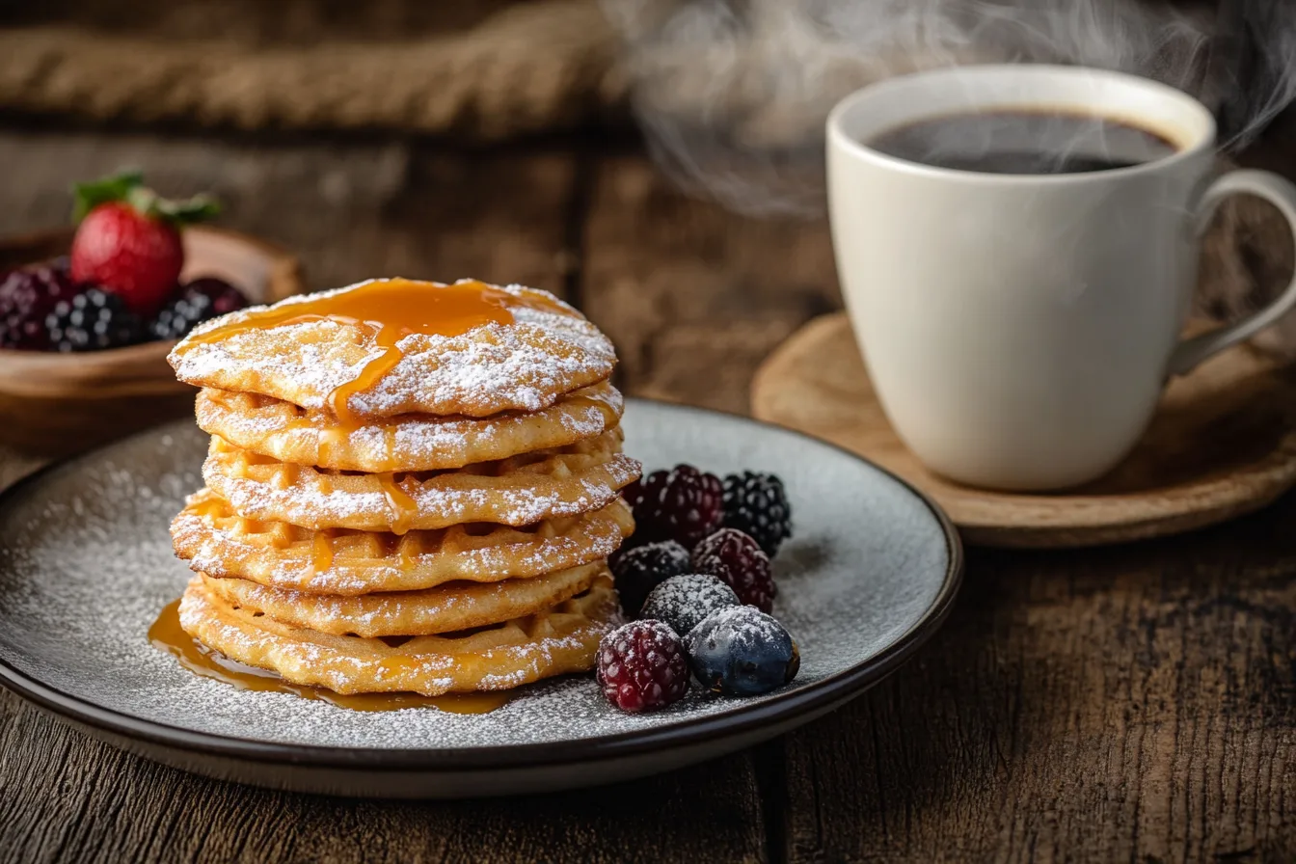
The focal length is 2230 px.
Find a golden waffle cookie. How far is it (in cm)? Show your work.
Location: (385, 552)
Endpoints: (175, 548), (626, 536)
Apparent span = sqrt((626 - 175)^2 + (548 - 536)^2) = 451 px
Physical span: about 8.1 cm
Distance from the camera = focal length * physical span / apparent span = 2230 * 8.1 / 451 = 40.1 cm
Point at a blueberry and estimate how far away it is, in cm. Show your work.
Location: (742, 652)
Endpoints: (685, 644), (799, 660)
Apparent span = sqrt((799 - 685)^2 + (660 - 644)^2) = 115 px
Physical span: about 2.0 cm
Distance from the camera = focal length * physical span / apparent span = 2230 * 2.0 / 115 = 38.8 cm
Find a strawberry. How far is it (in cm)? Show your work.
Location: (131, 238)
Endpoints: (113, 175), (153, 312)
Apparent span = sqrt((153 - 113)^2 + (312 - 175)^2) = 143 px
Physical span: about 3.6 cm
Distance from the camera = focal length * physical span / apparent span = 2230 * 3.6 / 143 = 56.1 cm
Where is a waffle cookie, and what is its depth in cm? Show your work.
Location: (403, 490)
Endpoints: (185, 505), (636, 474)
Apparent span = sqrt((636 - 185)^2 + (505 - 474)^2) = 452 px
Physical span: about 8.2 cm
Distance from the camera = focal length * physical span / apparent span = 2230 * 8.2 / 452 = 40.5 cm
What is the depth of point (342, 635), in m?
0.406
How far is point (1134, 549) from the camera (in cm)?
48.6
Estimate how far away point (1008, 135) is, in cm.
51.1
